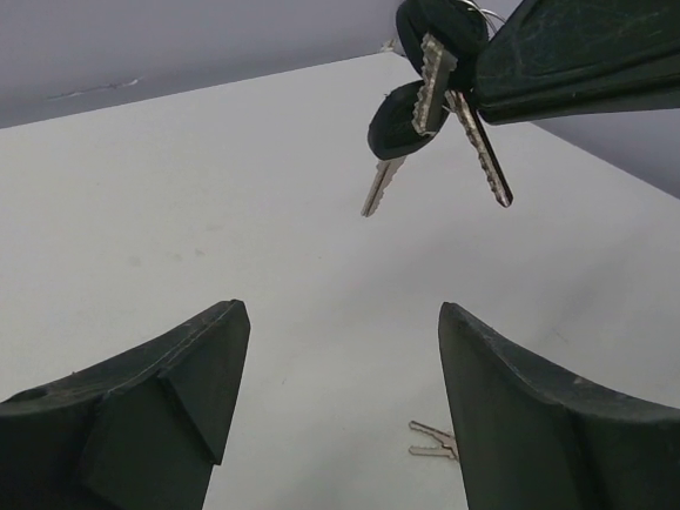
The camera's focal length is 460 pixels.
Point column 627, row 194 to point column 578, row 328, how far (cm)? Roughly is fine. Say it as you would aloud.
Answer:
Twenty-four centimetres.
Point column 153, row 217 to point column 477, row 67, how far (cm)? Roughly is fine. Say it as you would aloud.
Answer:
Thirty-three centimetres.
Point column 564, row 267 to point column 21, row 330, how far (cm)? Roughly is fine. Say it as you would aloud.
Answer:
Forty-one centimetres.
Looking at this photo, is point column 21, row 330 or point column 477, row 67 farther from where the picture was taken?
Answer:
Point column 21, row 330.
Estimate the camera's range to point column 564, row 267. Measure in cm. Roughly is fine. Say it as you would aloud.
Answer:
Forty centimetres.
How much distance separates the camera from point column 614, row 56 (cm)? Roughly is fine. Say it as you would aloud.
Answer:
Eleven centimetres.
